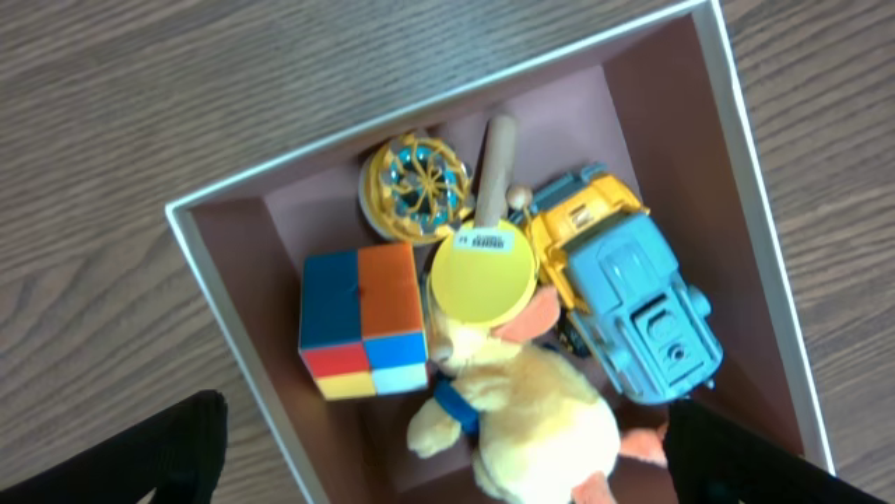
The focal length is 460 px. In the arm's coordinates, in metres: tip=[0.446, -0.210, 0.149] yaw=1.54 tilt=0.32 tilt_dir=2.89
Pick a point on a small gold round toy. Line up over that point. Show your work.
Small gold round toy: pixel (414, 174)
Where the gripper would land: (429, 292)
Error right in the image ~ -0.007 m
Error up in the image ~ 0.053 m
Image right, in the arm's axes = (cos(yaw), sin(yaw)) = (cos(1.54), sin(1.54)) = (0.031, 1.000)
Image up, in the arm's axes = (-sin(yaw), cos(yaw)) = (-1.000, 0.031)
Move = error right * image right + error up * image up = -0.007 * (0.031, 1.000) + 0.053 * (-1.000, 0.031) = (-0.053, -0.005) m
Target = tip + move = (0.446, -0.210) + (-0.053, -0.005) = (0.393, -0.215) m
Distance to move = sqrt((-0.053)**2 + (-0.005)**2) = 0.053 m
Lined up already (within 0.02 m)? 0.053 >= 0.02, so no
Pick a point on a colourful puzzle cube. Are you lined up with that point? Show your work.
Colourful puzzle cube: pixel (361, 338)
Where the gripper would land: (429, 292)
Error right in the image ~ -0.027 m
Error up in the image ~ -0.011 m
Image right, in the arm's axes = (cos(yaw), sin(yaw)) = (cos(1.54), sin(1.54)) = (0.031, 1.000)
Image up, in the arm's axes = (-sin(yaw), cos(yaw)) = (-1.000, 0.031)
Move = error right * image right + error up * image up = -0.027 * (0.031, 1.000) + (-0.011) * (-1.000, 0.031) = (0.010, -0.027) m
Target = tip + move = (0.446, -0.210) + (0.010, -0.027) = (0.456, -0.237) m
Distance to move = sqrt(0.010**2 + (-0.027)**2) = 0.029 m
Lined up (within 0.02 m)? 0.029 >= 0.02, so no
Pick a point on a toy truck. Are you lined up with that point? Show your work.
Toy truck: pixel (632, 324)
Where the gripper would land: (429, 292)
Error right in the image ~ 0.081 m
Error up in the image ~ -0.007 m
Image right, in the arm's axes = (cos(yaw), sin(yaw)) = (cos(1.54), sin(1.54)) = (0.031, 1.000)
Image up, in the arm's axes = (-sin(yaw), cos(yaw)) = (-1.000, 0.031)
Move = error right * image right + error up * image up = 0.081 * (0.031, 1.000) + (-0.007) * (-1.000, 0.031) = (0.010, 0.081) m
Target = tip + move = (0.446, -0.210) + (0.010, 0.081) = (0.456, -0.129) m
Distance to move = sqrt(0.010**2 + 0.081**2) = 0.082 m
Lined up (within 0.02 m)? 0.082 >= 0.02, so no
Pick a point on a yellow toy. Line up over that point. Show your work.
Yellow toy: pixel (551, 445)
Where the gripper would land: (429, 292)
Error right in the image ~ 0.050 m
Error up in the image ~ -0.058 m
Image right, in the arm's axes = (cos(yaw), sin(yaw)) = (cos(1.54), sin(1.54)) = (0.031, 1.000)
Image up, in the arm's axes = (-sin(yaw), cos(yaw)) = (-1.000, 0.031)
Move = error right * image right + error up * image up = 0.050 * (0.031, 1.000) + (-0.058) * (-1.000, 0.031) = (0.060, 0.048) m
Target = tip + move = (0.446, -0.210) + (0.060, 0.048) = (0.506, -0.162) m
Distance to move = sqrt(0.060**2 + 0.048**2) = 0.077 m
Lined up already (within 0.02 m)? 0.077 >= 0.02, so no
